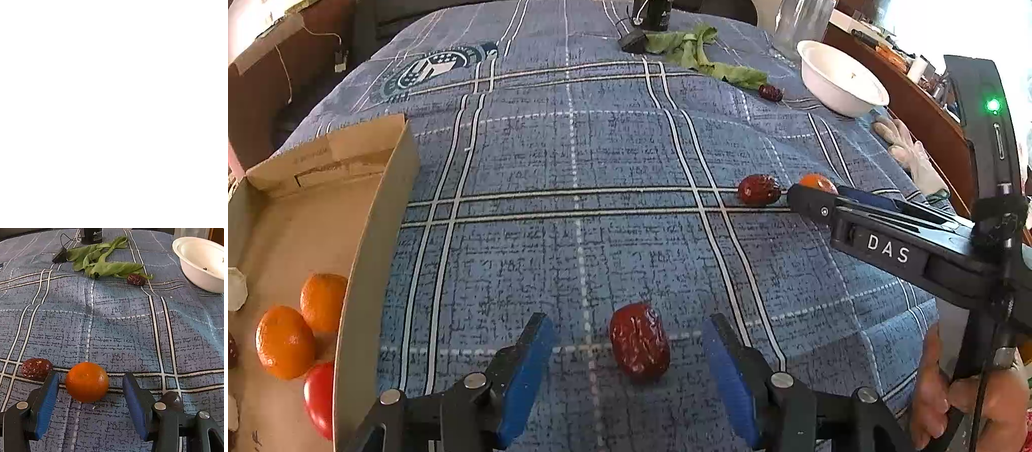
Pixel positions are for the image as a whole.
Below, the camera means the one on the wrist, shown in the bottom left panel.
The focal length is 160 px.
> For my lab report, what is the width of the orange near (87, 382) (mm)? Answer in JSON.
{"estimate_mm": 32}
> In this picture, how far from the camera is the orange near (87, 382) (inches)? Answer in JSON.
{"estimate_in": 4.2}
